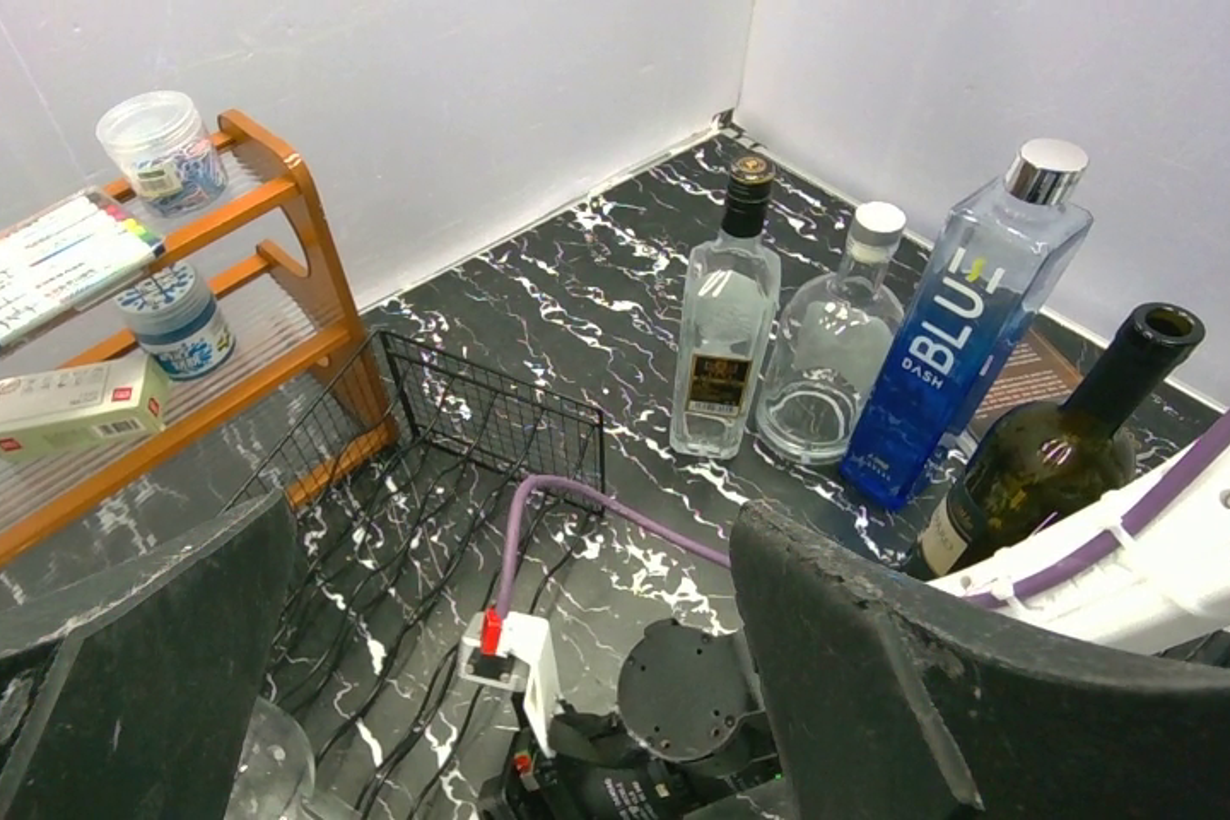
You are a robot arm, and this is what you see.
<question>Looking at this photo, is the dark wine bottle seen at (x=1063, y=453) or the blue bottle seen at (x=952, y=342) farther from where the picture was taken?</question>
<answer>The blue bottle.</answer>
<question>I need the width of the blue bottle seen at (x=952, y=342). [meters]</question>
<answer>0.068 m.</answer>
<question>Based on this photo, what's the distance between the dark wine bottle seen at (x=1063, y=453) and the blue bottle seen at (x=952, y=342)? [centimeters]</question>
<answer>10.5 cm.</answer>
